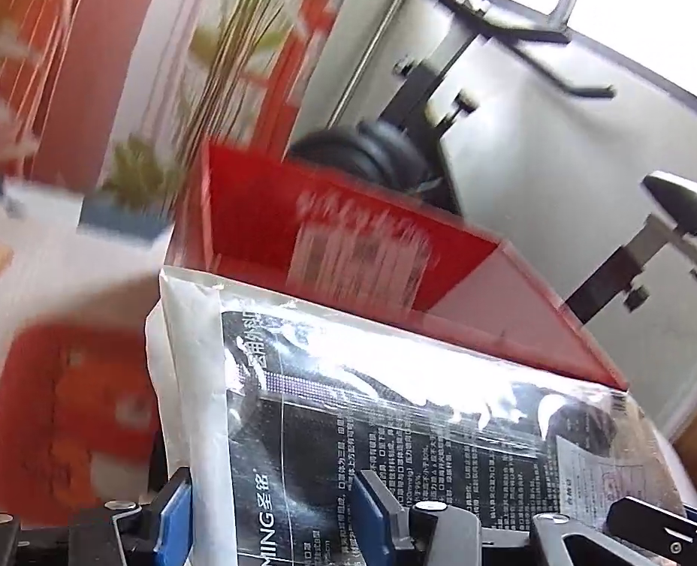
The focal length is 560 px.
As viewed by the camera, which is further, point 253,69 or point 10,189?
point 253,69

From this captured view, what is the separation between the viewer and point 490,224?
144.3 centimetres

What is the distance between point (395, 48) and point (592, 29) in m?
0.580

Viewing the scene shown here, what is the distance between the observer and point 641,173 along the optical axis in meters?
1.179

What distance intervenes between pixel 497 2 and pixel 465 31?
487 millimetres

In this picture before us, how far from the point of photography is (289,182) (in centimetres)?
48.1

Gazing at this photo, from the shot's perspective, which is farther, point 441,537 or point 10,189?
point 10,189

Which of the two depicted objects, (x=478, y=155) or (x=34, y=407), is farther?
(x=478, y=155)

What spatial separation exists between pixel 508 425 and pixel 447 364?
33 mm

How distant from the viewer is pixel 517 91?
1364mm

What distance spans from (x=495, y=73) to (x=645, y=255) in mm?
677

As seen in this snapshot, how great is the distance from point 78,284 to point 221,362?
1.031 ft

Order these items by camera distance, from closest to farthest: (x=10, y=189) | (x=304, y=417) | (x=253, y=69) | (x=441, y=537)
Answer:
(x=441, y=537) → (x=304, y=417) → (x=10, y=189) → (x=253, y=69)

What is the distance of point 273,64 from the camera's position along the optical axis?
969 millimetres

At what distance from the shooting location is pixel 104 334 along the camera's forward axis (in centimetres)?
38.2

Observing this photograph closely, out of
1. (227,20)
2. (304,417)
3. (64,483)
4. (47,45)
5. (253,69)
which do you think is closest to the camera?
(304,417)

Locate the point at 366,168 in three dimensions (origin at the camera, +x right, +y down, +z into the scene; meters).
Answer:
(0.046, -0.268, 1.301)

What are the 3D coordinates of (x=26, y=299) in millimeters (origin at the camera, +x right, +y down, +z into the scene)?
(-241, 7, 374)

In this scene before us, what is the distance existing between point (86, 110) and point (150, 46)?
0.140 metres

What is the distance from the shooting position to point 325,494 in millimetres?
150

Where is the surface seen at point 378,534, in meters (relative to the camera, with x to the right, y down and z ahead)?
(0.007, 0.053, 0.111)

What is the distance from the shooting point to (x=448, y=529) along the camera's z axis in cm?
9.4

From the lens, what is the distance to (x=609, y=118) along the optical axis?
121.9cm
